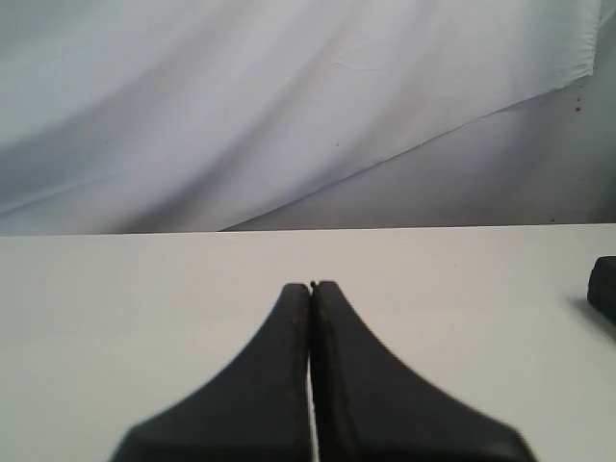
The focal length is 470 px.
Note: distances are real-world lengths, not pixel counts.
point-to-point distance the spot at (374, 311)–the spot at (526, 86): 70.8 centimeters
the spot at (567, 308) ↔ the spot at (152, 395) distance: 44.5 centimeters
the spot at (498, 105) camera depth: 99.5 centimeters
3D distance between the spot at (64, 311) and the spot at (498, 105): 88.0 centimeters
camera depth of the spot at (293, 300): 10.3 centimeters
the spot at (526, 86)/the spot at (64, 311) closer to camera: the spot at (64, 311)
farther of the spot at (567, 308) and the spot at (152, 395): the spot at (567, 308)
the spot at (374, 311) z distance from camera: 52.2 centimeters
